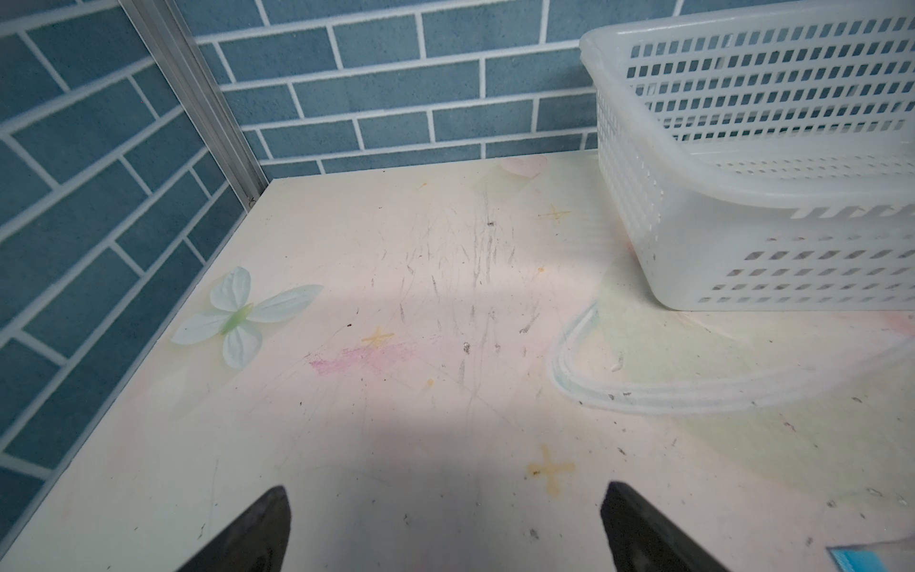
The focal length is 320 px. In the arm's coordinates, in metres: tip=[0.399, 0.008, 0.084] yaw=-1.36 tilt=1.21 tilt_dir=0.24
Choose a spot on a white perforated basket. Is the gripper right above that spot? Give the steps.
White perforated basket: pixel (757, 116)
Where the gripper would land: (456, 547)
Error right in the image ≈ 0.301 m
Error up in the image ≈ 0.308 m
Image right, in the arm's axes = (cos(yaw), sin(yaw)) = (cos(-1.36), sin(-1.36)) = (0.209, -0.978)
Image up, in the arm's axes = (-sin(yaw), cos(yaw)) = (0.978, 0.209)
Move = error right * image right + error up * image up = 0.301 * (0.209, -0.978) + 0.308 * (0.978, 0.209) = (0.364, -0.230) m
Target = tip + move = (0.399, 0.008) + (0.364, -0.230) = (0.763, -0.222) m
Length of the move = sqrt(0.364^2 + (-0.230)^2) = 0.431 m
Lined up (within 0.02 m)? 0.431 >= 0.02, so no
